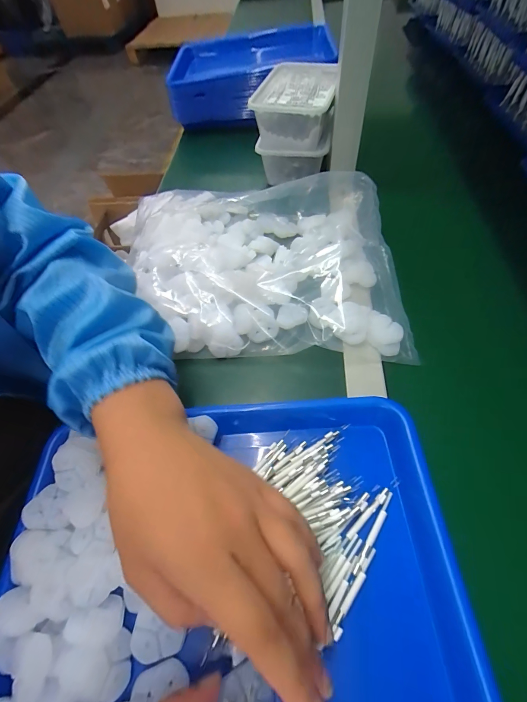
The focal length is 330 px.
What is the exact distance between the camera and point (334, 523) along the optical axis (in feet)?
0.854

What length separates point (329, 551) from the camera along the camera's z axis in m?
0.253

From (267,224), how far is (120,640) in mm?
483

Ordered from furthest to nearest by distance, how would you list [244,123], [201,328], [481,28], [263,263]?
1. [481,28]
2. [244,123]
3. [263,263]
4. [201,328]

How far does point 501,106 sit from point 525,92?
0.050 metres

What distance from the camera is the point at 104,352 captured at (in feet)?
0.730

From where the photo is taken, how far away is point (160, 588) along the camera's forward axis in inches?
7.19

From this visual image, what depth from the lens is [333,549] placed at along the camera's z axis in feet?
0.833

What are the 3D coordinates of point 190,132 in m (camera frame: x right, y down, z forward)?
(-0.145, -0.435, 0.649)

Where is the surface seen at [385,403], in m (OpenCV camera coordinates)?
(0.112, 0.048, 0.300)

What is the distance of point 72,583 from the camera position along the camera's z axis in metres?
0.236

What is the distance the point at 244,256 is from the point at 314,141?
0.229m

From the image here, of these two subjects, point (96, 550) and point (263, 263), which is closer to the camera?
point (96, 550)

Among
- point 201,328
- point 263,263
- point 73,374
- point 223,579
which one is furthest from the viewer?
point 263,263

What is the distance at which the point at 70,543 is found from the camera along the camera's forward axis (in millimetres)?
249

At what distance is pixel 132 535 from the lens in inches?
7.16

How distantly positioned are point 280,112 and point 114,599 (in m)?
0.575

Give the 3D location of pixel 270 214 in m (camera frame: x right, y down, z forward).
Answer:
(0.010, -0.202, 0.485)

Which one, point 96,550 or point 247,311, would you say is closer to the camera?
point 96,550

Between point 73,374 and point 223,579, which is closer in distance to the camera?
point 223,579

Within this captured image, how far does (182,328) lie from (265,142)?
32.8 centimetres

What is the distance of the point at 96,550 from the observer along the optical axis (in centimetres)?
24.6

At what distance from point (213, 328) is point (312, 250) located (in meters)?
0.146
